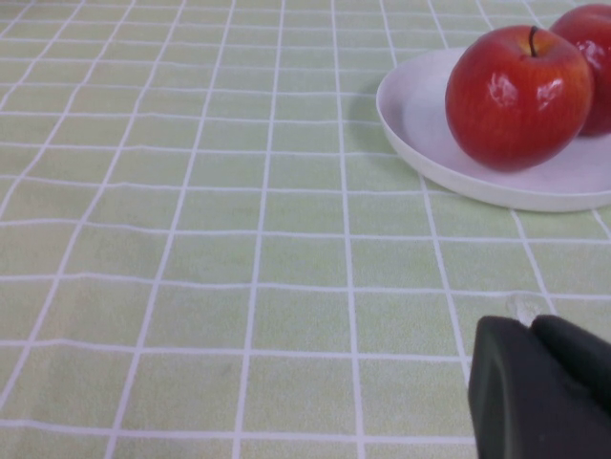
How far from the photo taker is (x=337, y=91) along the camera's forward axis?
443mm

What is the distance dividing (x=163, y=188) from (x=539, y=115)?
8.57 inches

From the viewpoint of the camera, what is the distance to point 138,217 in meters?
0.330

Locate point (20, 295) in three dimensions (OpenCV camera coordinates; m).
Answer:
(-0.138, 0.028, 0.285)

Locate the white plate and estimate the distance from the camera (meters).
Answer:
(420, 123), 0.402 meters

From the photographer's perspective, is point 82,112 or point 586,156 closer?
point 586,156

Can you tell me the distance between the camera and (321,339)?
0.263m

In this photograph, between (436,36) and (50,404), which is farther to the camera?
(436,36)

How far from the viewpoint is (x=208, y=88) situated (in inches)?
17.61

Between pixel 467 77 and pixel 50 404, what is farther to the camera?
pixel 467 77

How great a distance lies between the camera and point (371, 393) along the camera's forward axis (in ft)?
0.794

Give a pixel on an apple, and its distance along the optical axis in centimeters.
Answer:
(517, 97), 30.9 centimeters

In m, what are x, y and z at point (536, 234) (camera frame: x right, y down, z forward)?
(0.128, -0.001, 0.317)

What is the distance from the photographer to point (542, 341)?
98mm

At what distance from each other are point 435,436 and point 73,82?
15.02 inches

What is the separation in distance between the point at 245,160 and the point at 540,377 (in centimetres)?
30.6

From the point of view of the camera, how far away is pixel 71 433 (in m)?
0.229

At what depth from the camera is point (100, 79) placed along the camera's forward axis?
0.458 metres

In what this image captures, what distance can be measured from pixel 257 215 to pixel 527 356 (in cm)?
24.9
